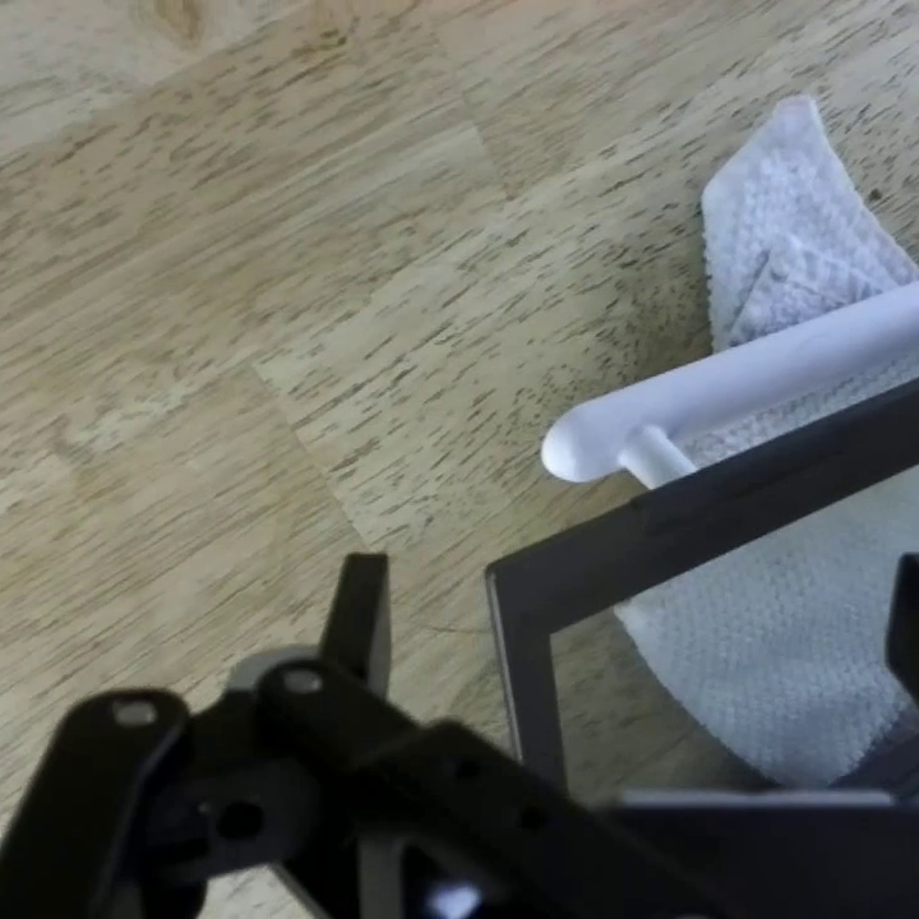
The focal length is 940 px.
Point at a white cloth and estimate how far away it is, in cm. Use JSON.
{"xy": [767, 217], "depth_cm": 26.9}
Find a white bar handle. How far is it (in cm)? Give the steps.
Position in the image: (806, 355)
Edge pixels: (797, 325), (820, 390)
Apparent span = sqrt((820 - 797)^2 + (390 - 325)^2) = 69 px
True span ≈ 2.1 cm
Distance = focal length * true span / apparent span = 940 * 2.1 / 69 = 28.6 cm
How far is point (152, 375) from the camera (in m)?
0.220
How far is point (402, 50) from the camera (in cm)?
22.5
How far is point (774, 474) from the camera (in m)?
0.233
